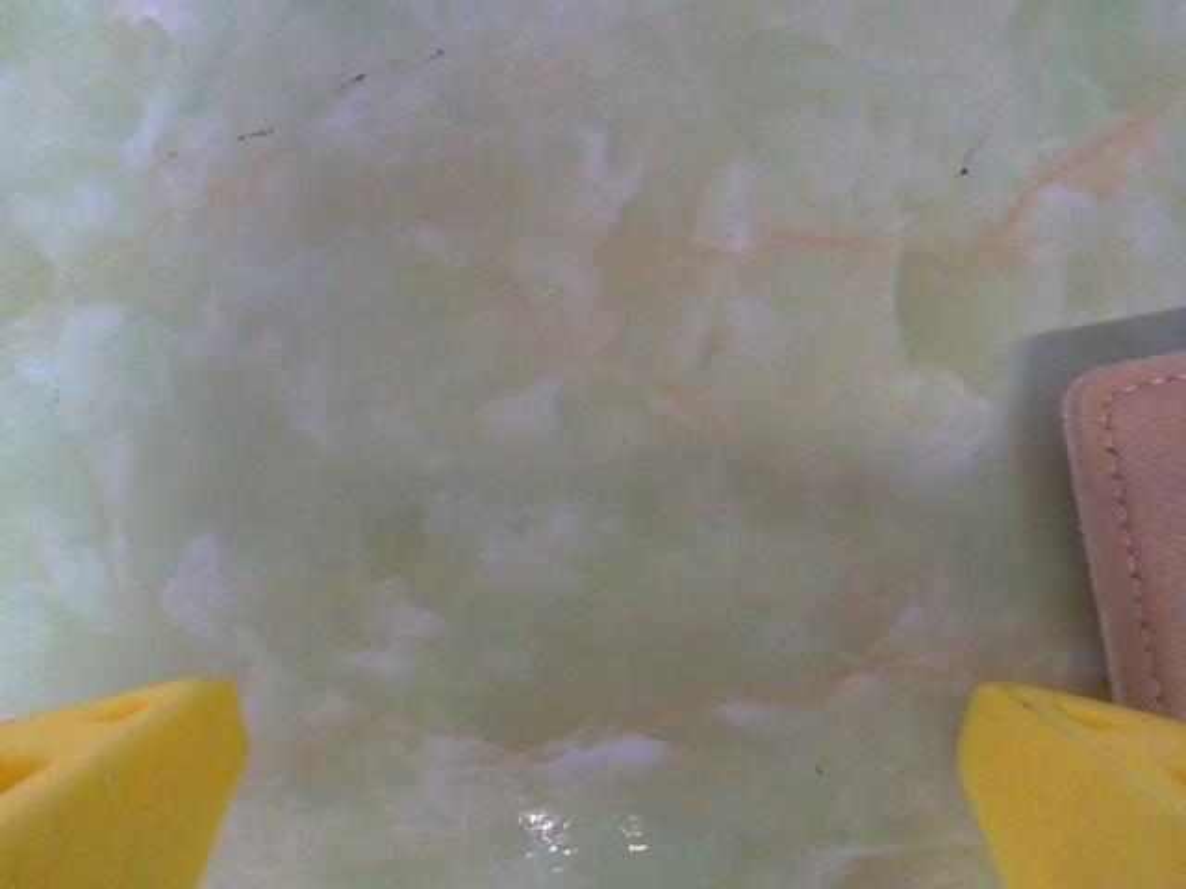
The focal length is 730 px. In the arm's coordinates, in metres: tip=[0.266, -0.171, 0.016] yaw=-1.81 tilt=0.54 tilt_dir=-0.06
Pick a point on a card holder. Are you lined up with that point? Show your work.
Card holder: pixel (1135, 538)
Where the gripper would land: (604, 662)
Gap right in the image: about 0.068 m
Gap up in the image: about 0.019 m
Image right, in the arm's axes = (cos(yaw), sin(yaw)) = (cos(-1.81), sin(-1.81)) = (-0.237, -0.972)
Image up, in the arm's axes = (-sin(yaw), cos(yaw)) = (0.972, -0.237)
Move = gap right * image right + gap up * image up = 0.068 * (-0.237, -0.972) + 0.019 * (0.972, -0.237) = (0.002, -0.071) m
Goal = tip + move = (0.266, -0.171) + (0.002, -0.071) = (0.268, -0.242) m
Length of the move = sqrt(0.002^2 + (-0.071)^2) = 0.071 m
Lined up (within 0.02 m)? 0.071 >= 0.02, so no
